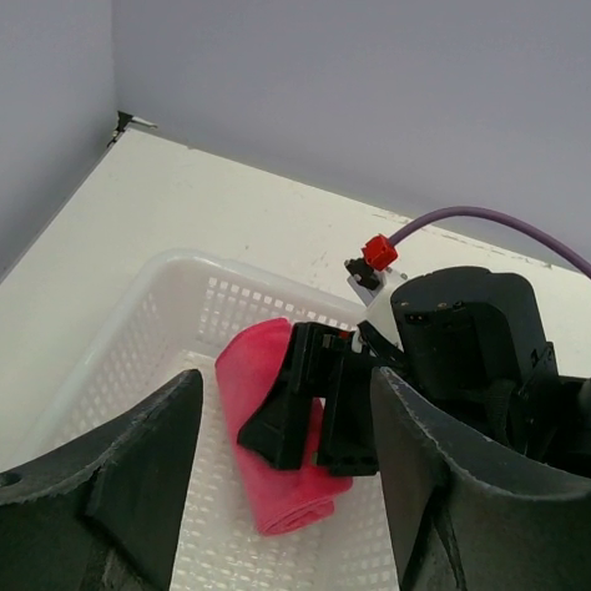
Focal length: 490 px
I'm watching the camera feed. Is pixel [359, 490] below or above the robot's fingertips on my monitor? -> Below.
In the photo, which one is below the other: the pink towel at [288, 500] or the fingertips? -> The pink towel at [288, 500].
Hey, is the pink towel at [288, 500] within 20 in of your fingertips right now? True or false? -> True.
